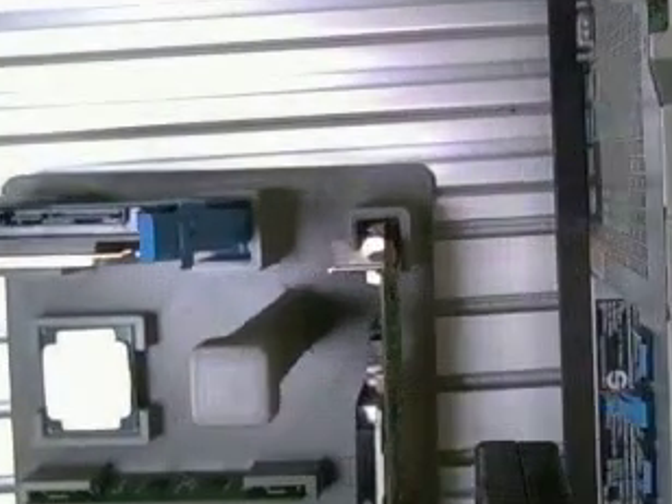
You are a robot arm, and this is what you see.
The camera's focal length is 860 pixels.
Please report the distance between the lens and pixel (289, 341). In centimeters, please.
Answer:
Roughly 37.3 cm.
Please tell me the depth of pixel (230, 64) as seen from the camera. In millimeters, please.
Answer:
About 443 mm.
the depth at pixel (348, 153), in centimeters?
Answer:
Somewhere near 44.0 cm.
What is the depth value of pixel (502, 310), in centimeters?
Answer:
Roughly 43.6 cm from the viewpoint.
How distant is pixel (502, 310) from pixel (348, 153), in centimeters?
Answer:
Just about 11.3 cm.
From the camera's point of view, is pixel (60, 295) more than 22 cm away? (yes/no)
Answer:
yes
